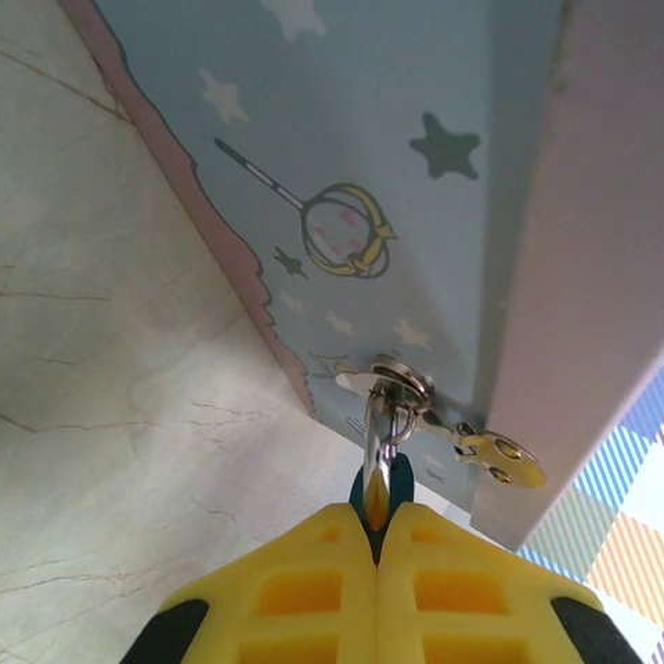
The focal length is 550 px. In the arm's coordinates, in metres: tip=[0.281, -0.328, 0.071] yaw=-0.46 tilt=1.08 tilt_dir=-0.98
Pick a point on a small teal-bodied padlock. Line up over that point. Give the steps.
Small teal-bodied padlock: pixel (401, 483)
Going straight down, the gripper lands at: (157, 405)
Offset right in the picture ≈ 0.009 m
Offset up in the picture ≈ 0.006 m, ignoring height (the point only appears below the landing spot because of the viewpoint)
Picture right, in the arm's axes = (cos(yaw), sin(yaw)) = (cos(-0.46), sin(-0.46)) = (0.896, -0.444)
Picture up, in the arm's axes = (-sin(yaw), cos(yaw)) = (0.444, 0.896)
Move = offset right × picture right + offset up × picture up = 0.009 × (0.896, -0.444) + 0.006 × (0.444, 0.896) = (0.011, 0.001) m
Target = tip + move = (0.281, -0.328) + (0.011, 0.001) = (0.292, -0.327) m
Length of the move = √(0.011² + 0.001²) = 0.011 m
Lined up before moving (within 0.02 m)? 0.011 < 0.02, so yes
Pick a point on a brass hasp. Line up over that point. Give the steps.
Brass hasp: pixel (498, 455)
Going straight down, the gripper lands at: (157, 405)
Offset right in the picture ≈ 0.024 m
Offset up in the picture ≈ 0.003 m
Picture right, in the arm's axes = (cos(yaw), sin(yaw)) = (cos(-0.46), sin(-0.46)) = (0.896, -0.444)
Picture up, in the arm's axes = (-sin(yaw), cos(yaw)) = (0.444, 0.896)
Move = offset right × picture right + offset up × picture up = 0.024 × (0.896, -0.444) + 0.003 × (0.444, 0.896) = (0.023, -0.008) m
Target = tip + move = (0.281, -0.328) + (0.023, -0.008) = (0.304, -0.336) m
Length of the move = √(0.023² + (-0.008)²) = 0.024 m
Lined up before moving (within 0.02 m)? 0.024 ≥ 0.02, so no
